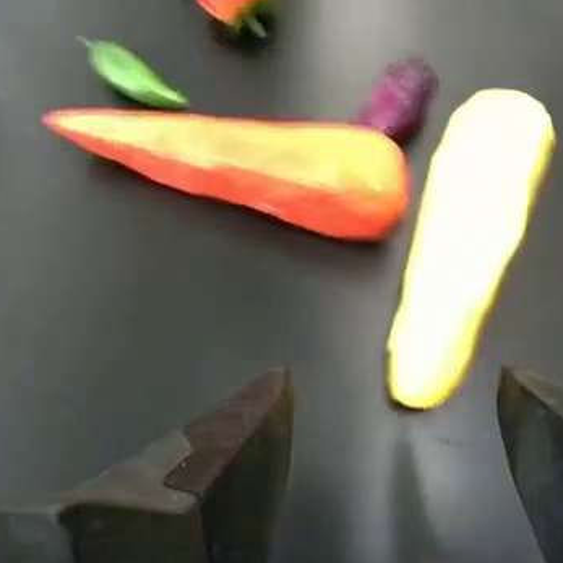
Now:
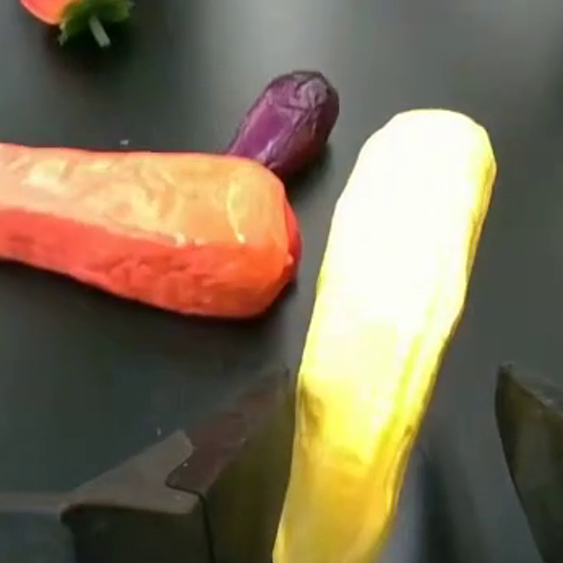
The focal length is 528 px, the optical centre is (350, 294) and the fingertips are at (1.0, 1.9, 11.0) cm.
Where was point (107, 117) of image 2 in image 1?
[261, 90]
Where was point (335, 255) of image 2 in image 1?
[430, 202]
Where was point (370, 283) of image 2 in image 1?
[456, 217]
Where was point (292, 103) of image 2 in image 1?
[403, 84]
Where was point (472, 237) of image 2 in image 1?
[533, 192]
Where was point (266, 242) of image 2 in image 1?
[388, 189]
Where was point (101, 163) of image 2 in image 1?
[277, 133]
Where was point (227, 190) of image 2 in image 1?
[362, 154]
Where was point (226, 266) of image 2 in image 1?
[359, 204]
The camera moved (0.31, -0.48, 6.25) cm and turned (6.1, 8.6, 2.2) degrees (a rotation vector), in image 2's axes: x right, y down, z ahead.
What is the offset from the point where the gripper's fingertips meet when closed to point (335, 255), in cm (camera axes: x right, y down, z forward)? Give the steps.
Same point in image 1: (430, 202)
Lens distortion: small, but the point shifts too little to triangulate reliably
Depth by eye ≈ 12.1 cm
Right of the camera = (x − centre x) × depth / focal length = (335 − 350) × 12.1 / 528 = -0.3 cm
Down from the camera = (y − centre y) × depth / focal length = (255 − 294) × 12.1 / 528 = -0.9 cm
From the fingertips = (right, down, depth) − fingertips = (-0.3, -0.9, 12.1) − (1.0, 1.9, 11.0) = (-1.3, -2.8, 1.1) cm
Is that point where the fingertips would close? no
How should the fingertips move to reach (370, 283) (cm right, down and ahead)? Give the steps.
Same point in image 1: (456, 217)
Lens distortion: small
Without the rotation = (456, 217) rotated by (-6.1, -8.6, -2.2) degrees = (373, 272)
Parallax in y = 272 − 283 = -11 px
Pixels from centre = 272 − 294 = -22 px
Depth = (focal length × move down − pixels from centre × move ahead) / parallax = (528 × (-0.48) − (-22) × 6.25) / (-11) = (-253.44 − (-137.5)) / (-11) = -115.94 / (-11) = 10.5 cm
Right of the camera = (x − centre x) × depth / focal length = (370 − 350) × 10.5 / 528 = 0.4 cm
Down from the camera = (y − centre y) × depth / focal length = (283 − 294) × 10.5 / 528 = -0.2 cm
From the fingertips = (right, down, depth) − fingertips = (0.4, -0.2, 10.5) − (1.0, 1.9, 11.0) = (-0.6, -2.1, -0.5) cm
Is that point where the fingertips would close? no
